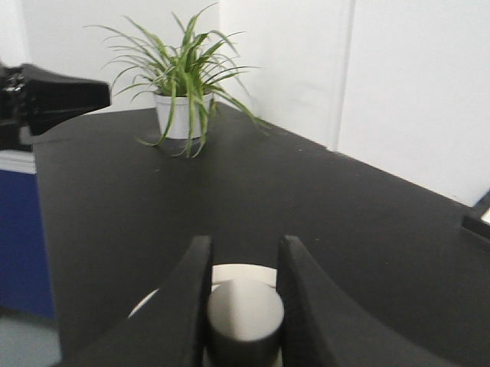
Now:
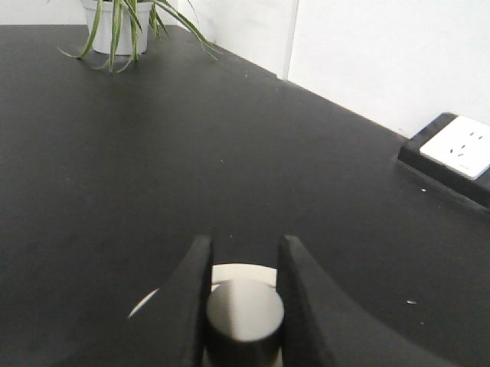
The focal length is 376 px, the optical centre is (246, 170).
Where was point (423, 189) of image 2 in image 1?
[489, 254]
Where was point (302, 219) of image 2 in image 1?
[405, 289]
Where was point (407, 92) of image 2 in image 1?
[458, 165]
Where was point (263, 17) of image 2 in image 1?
[309, 98]
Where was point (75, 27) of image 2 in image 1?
[136, 112]
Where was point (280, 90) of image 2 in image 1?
[336, 163]
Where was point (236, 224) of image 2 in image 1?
[354, 298]
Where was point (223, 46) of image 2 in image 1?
[271, 121]
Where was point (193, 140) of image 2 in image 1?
[285, 220]
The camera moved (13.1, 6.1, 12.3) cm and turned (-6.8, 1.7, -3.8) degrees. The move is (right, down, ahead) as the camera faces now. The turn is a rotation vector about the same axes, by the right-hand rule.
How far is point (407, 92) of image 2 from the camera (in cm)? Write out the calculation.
Match in image 1: (458, 165)
Lens distortion: small
Without the rotation = (458, 165) rotated by (6.8, -1.7, 3.8) degrees = (446, 134)
Parallax in y = 134 - 92 = 42 px
Pixels from centre = 134 - 170 = -36 px
Depth = (focal length * move down - pixels from centre * move ahead) / parallax = (376 * 6.1 - (-36) * 12.3) / 42 = (2293.6 - (-442.8)) / 42 = 2736.4 / 42 = 65.2 cm
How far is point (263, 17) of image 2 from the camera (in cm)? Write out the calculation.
Match in image 1: (309, 98)
Lens distortion: small
Without the rotation = (309, 98) rotated by (6.8, -1.7, 3.8) degrees = (306, 55)
Parallax in x = 306 - 263 = 43 px
Pixels from centre = 306 - 246 = 60 px
Depth = (focal length * move right - pixels from centre * move ahead) / parallax = (376 * 13.1 - 60 * 12.3) / 43 = (4925.6 - 738) / 43 = 4187.6 / 43 = 97.4 cm
